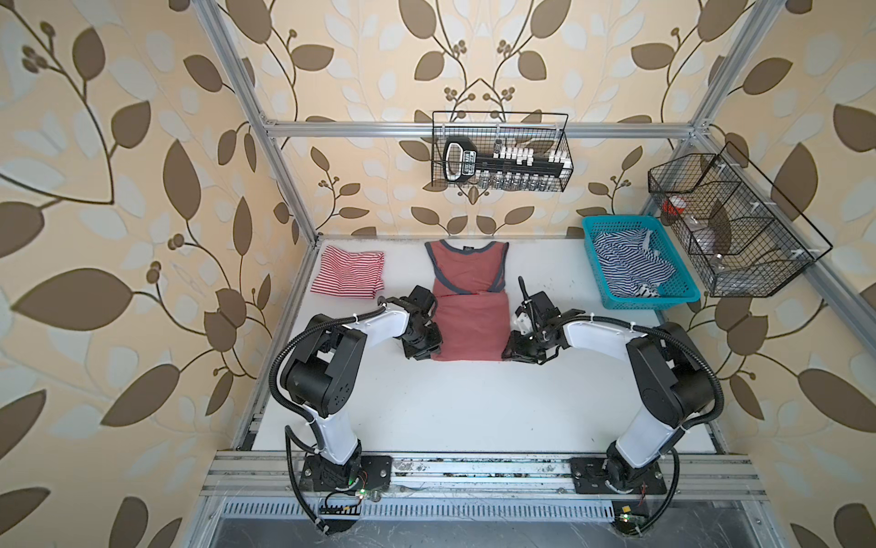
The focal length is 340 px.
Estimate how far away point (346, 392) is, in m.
0.507
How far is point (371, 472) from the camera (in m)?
0.750
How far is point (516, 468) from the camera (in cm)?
76.7
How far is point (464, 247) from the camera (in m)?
1.195
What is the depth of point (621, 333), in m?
0.561
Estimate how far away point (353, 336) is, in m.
0.514
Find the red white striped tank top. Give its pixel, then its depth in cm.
(341, 272), 111.2 cm
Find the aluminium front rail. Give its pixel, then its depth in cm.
(415, 476), 76.4 cm
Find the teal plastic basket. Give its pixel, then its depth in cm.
(635, 266), 110.3 cm
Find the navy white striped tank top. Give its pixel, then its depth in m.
(631, 266), 1.106 m
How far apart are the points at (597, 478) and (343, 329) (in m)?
0.652
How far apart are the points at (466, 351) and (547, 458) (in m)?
0.317
